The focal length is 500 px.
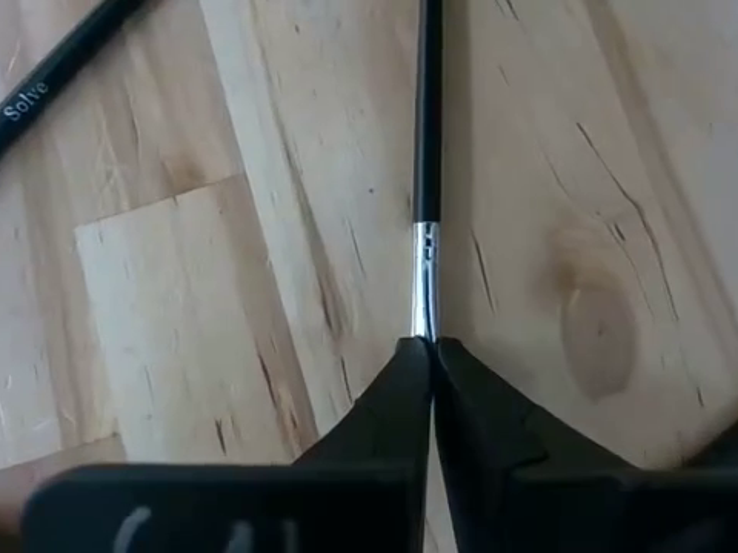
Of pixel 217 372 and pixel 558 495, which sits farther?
pixel 217 372

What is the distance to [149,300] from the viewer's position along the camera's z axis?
0.320 feet

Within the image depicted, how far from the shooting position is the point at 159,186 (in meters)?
0.098

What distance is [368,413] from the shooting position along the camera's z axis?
0.071 metres

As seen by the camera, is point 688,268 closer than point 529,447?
No

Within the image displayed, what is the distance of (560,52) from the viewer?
92 mm

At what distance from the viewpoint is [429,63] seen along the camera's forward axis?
0.094 meters

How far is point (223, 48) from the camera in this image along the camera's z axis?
99 mm

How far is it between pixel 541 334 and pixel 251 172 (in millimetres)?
63

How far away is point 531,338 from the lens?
0.296ft

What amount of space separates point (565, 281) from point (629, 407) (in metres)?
0.026

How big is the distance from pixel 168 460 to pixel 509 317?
0.229 feet

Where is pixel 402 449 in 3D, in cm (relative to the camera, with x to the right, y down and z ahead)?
(0.4, 2.1, 6.0)

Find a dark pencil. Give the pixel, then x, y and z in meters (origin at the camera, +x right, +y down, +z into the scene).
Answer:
(5, 114), at (-0.072, -0.032, 0.102)

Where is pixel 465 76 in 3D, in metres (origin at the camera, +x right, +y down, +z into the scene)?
(0.018, -0.038, 0.094)

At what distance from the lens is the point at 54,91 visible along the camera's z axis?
0.101m
